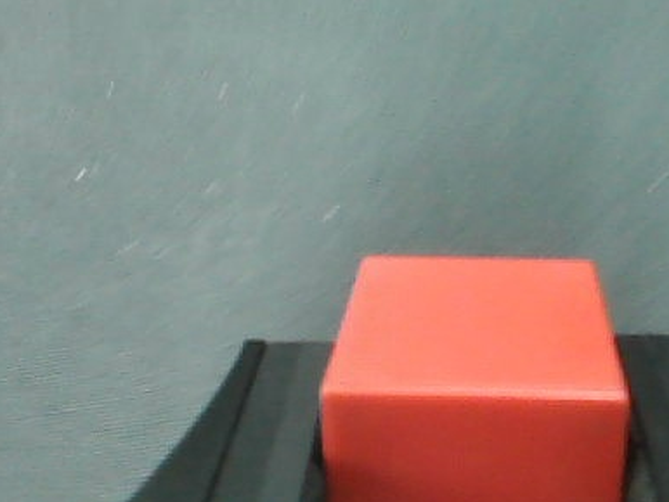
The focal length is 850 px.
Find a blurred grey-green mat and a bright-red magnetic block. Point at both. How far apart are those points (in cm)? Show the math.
Blurred grey-green mat: at (465, 19), depth: about 33.5 cm
Bright-red magnetic block: at (475, 418), depth: about 9.4 cm
Difference in the image plane: about 8.4 cm
Depth difference = 33.5 - 9.4 = 24.1 cm
Total distance = sqrt(difference in the image plane^2 + depth difference^2) = sqrt(8.4^2 + 24.1^2) = 25.5 cm
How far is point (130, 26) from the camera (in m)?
0.35
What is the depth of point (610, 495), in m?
0.10
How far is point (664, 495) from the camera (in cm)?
8.4
